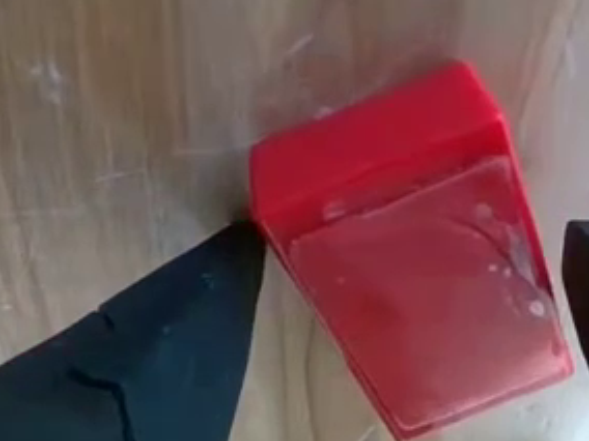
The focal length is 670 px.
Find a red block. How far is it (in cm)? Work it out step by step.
Position in the image: (393, 214)
Opposite edges: (310, 300), (529, 211)
Apparent size = sqrt((529 - 310)^2 + (300 - 211)^2) = 236 px
Real size ≈ 3.2 cm
Depth = focal length * real size / apparent size = 670 * 3.2 / 236 = 9.1 cm
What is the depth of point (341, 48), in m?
0.088
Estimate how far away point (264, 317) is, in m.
0.115
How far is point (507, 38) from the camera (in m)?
0.091
